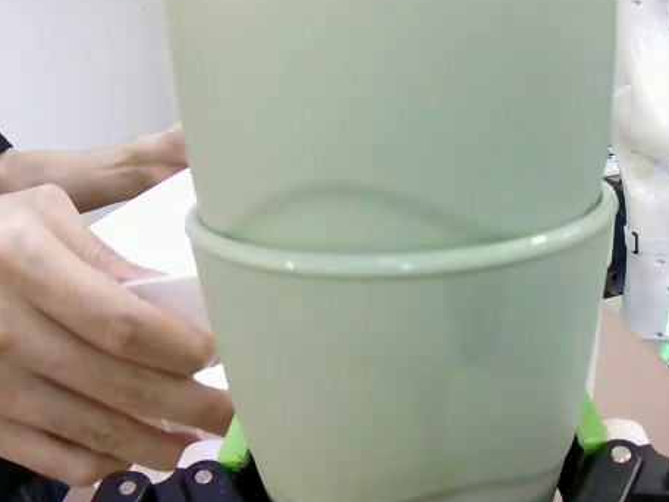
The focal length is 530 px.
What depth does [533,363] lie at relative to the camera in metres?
0.076

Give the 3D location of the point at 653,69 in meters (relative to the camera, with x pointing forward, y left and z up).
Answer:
(0.615, -0.440, 0.249)

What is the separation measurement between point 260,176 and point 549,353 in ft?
0.166

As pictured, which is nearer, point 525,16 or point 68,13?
point 525,16

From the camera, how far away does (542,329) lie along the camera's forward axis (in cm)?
7.4

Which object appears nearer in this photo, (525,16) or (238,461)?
(525,16)

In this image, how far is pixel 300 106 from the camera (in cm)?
6.3

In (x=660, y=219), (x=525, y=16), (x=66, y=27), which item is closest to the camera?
(x=525, y=16)

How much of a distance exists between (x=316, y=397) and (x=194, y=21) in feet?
0.187

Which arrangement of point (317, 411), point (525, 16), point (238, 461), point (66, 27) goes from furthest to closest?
1. point (66, 27)
2. point (238, 461)
3. point (317, 411)
4. point (525, 16)

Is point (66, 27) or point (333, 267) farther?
point (66, 27)

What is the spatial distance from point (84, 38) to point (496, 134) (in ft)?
9.056

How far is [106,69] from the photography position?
252.9 cm

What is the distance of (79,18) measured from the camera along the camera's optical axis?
88.32 inches

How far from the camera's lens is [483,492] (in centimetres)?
8.5

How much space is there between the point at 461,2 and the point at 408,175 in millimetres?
22

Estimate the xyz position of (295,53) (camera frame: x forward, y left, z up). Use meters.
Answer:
(0.061, 0.005, 0.024)

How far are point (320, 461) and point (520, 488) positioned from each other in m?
0.038

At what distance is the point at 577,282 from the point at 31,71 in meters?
2.276

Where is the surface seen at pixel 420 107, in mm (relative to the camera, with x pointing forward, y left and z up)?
(61, -10, 17)

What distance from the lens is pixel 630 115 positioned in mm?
674

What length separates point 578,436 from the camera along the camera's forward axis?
102mm

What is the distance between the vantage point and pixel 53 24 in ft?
6.588
